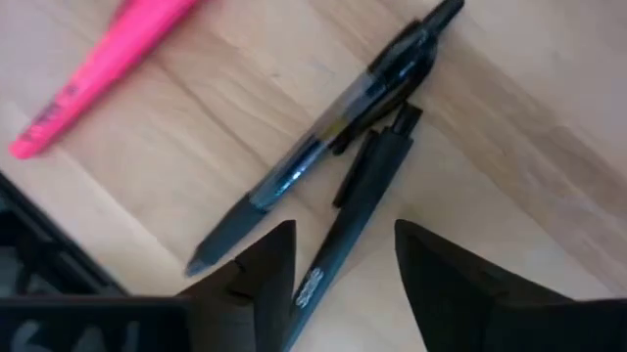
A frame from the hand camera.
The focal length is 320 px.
Shift needed to aim at the slim black pen seen at (345, 230), excluding any forward motion? [inches]
Left: 0.0 in; up: 0.1 in
Compute the distance along the gripper's forward axis from the finger tips to the pink pen seen at (108, 48). [inches]
1.1 in
Please say if the pink pen seen at (108, 48) is on the left or right of the tool.
(A) left
(B) right
A
wrist camera vertical offset from the tool axis to the pink pen seen at (108, 48)
(A) up: 2.3 in
(B) down: 2.3 in
A
